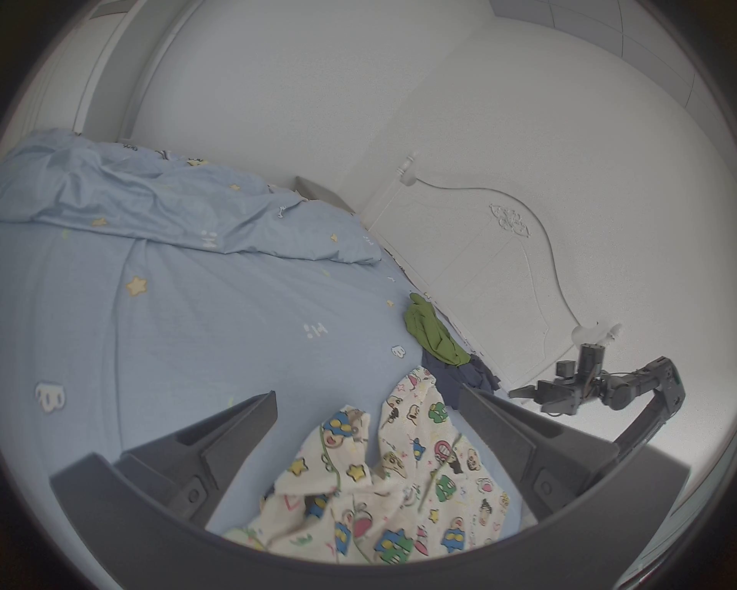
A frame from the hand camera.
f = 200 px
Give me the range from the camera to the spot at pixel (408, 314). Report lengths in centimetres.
~62.9 centimetres
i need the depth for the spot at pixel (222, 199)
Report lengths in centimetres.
~38.0 centimetres
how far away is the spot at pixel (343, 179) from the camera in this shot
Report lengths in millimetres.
~1513 millimetres
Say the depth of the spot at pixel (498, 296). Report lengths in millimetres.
~809 millimetres
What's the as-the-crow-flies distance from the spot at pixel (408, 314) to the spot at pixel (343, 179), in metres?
~1.392 metres
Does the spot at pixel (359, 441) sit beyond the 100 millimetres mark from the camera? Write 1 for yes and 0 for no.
1
